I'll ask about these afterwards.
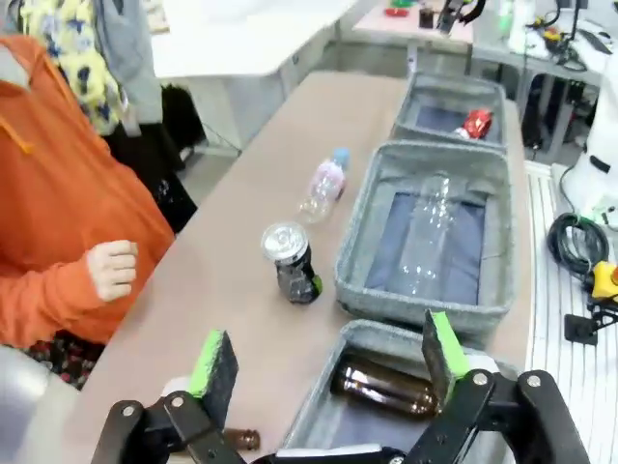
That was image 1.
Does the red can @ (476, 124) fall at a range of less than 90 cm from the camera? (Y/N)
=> Y
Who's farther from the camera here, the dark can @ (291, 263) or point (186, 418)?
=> dark can @ (291, 263)
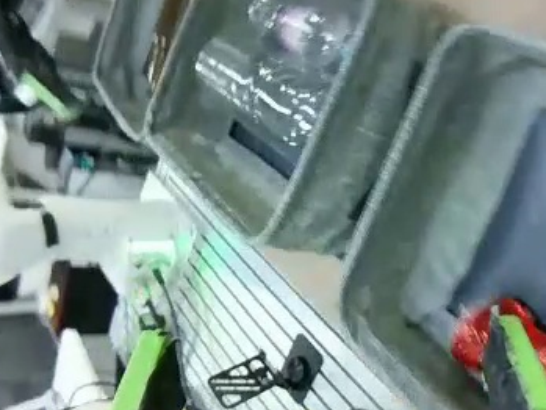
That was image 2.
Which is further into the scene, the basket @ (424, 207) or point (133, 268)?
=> point (133, 268)
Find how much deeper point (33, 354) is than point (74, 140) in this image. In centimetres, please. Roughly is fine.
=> 152
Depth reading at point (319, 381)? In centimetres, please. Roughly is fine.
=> 71
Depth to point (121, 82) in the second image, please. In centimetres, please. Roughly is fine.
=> 89
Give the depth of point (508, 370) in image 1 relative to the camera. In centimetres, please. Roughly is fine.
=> 32
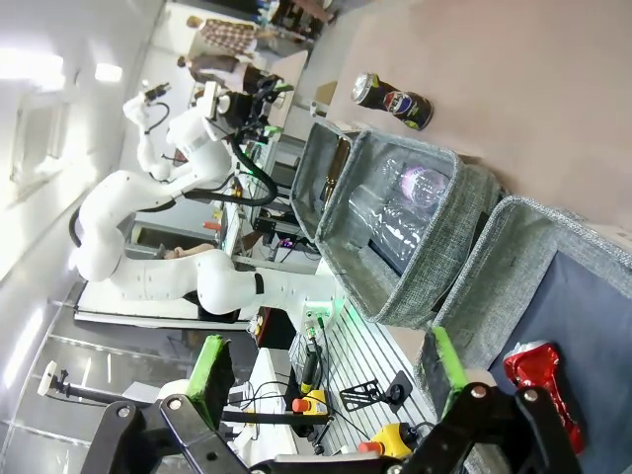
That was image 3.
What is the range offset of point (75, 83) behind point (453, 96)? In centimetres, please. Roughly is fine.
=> 221
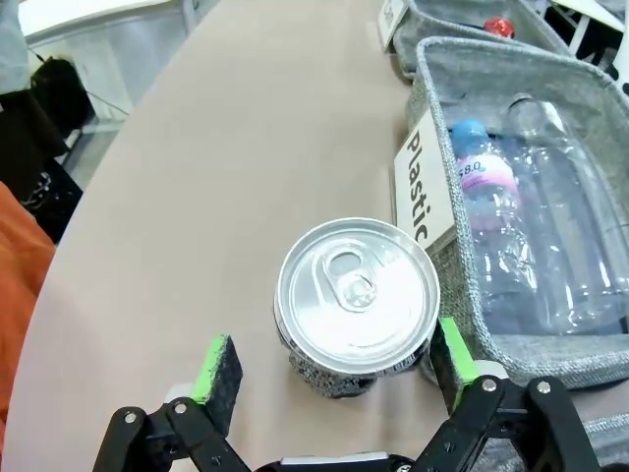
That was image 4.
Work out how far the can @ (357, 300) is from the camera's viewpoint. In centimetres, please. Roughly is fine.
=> 11
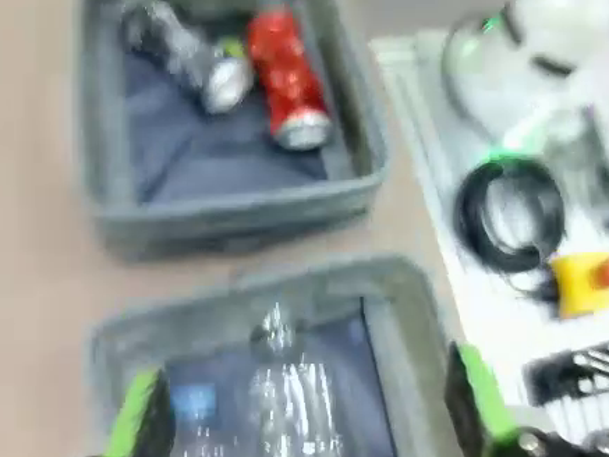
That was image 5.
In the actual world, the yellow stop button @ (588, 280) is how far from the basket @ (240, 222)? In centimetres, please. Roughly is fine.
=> 44
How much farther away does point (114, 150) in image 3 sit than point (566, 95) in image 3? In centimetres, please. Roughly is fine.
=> 408
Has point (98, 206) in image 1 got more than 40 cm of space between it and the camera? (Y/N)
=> Y
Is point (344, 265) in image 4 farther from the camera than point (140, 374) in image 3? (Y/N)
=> N
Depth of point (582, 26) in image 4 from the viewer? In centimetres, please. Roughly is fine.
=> 116
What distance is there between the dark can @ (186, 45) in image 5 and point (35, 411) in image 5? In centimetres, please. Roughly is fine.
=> 34
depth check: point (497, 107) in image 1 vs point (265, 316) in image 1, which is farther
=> point (497, 107) in image 1
